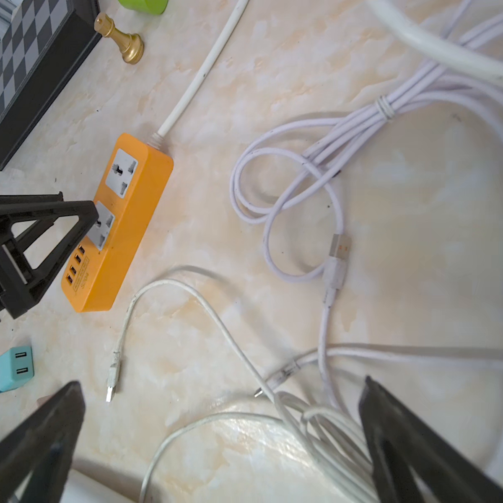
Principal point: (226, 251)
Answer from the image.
vector from the fingertips to the gold pawn, camera axes (x right, y down, z forward), in centimeters? (-9.4, -24.1, 19.7)
how far away is the teal adapter from the gripper's fingertips in x, y and z? use centimeters and camera axes x right, y down, z forward, measuring from the fingertips. (-25.2, 9.5, 24.6)
